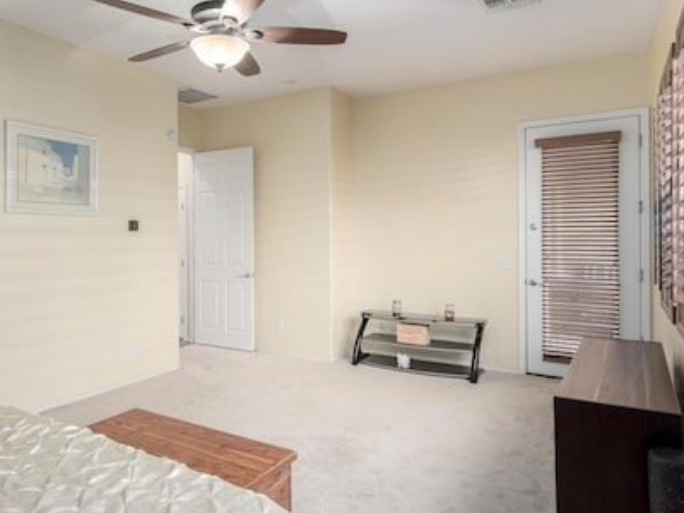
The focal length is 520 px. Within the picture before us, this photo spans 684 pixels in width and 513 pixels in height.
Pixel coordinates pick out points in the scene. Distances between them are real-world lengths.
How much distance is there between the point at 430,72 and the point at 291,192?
180cm

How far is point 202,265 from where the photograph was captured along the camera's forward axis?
241 inches

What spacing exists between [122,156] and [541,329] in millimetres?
4070

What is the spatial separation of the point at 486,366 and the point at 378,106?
2872mm

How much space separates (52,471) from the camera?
57.5 inches

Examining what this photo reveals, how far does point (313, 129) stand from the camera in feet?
17.6

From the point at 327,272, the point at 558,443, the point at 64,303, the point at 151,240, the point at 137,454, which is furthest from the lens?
the point at 327,272

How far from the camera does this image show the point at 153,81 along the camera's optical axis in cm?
451

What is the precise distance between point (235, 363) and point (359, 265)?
172 centimetres

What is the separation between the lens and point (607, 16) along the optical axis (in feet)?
12.8

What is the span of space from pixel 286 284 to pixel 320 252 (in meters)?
0.56

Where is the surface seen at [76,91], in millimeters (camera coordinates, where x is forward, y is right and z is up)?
(3803, -2106, 1309)

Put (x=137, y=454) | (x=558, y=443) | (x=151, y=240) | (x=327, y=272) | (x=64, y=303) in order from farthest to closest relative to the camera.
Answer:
1. (x=327, y=272)
2. (x=151, y=240)
3. (x=64, y=303)
4. (x=558, y=443)
5. (x=137, y=454)

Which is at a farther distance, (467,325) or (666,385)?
(467,325)

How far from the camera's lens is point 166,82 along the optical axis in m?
4.67

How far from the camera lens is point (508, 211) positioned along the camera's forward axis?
5159 mm

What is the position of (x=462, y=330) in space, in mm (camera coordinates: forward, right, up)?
(5363, 1144, -721)

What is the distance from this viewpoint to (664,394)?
2208mm

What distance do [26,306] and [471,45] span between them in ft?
13.0

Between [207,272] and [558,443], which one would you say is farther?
[207,272]

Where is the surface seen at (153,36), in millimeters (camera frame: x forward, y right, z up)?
(3692, -1428, 1663)

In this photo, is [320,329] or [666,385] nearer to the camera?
[666,385]

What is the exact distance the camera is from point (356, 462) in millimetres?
3120
